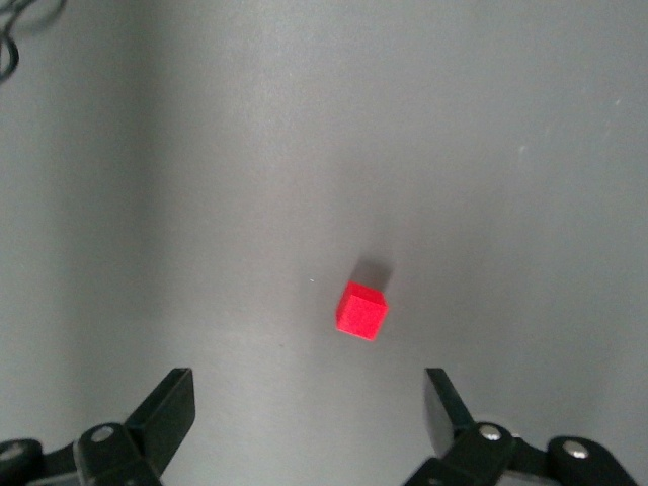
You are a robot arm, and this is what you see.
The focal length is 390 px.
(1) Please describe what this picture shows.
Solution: The picture shows a small red cube resting on a plain grey surface, with two black gripper fingers at the bottom edge and part of a dark cable in the upper left corner.
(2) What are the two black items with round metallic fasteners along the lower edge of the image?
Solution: Gripper fingers
(3) More than 20 centimetres between the camera and the red cube @ (361, 311)? (yes/no)
Solution: yes
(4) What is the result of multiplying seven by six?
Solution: Forty-two
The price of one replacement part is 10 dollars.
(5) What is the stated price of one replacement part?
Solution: 10 dollars
(6) Measure how far the red cube @ (361, 311) and pixel (30, 399) are from each other. Round it. Write numbers in words.
Solution: thirty-six centimetres
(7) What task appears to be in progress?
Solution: The gripper appears to be positioned to pick up a small object from the surface.
